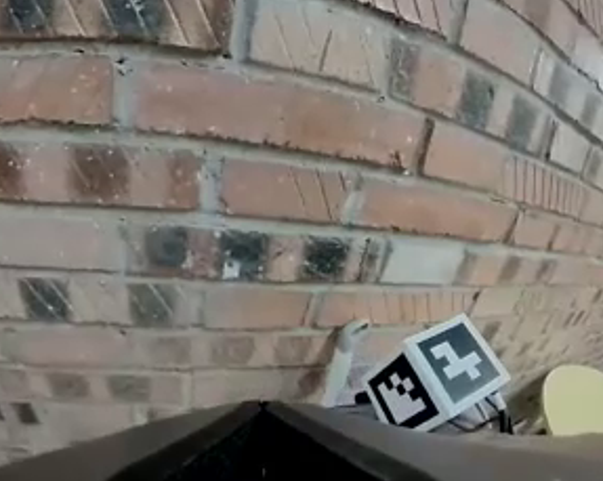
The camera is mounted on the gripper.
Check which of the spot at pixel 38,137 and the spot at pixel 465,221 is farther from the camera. The spot at pixel 465,221
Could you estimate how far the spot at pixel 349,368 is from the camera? 40.2 cm
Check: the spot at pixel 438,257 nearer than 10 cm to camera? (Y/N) N
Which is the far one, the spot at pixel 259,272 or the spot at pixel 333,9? The spot at pixel 259,272
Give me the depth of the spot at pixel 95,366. 27.4 cm
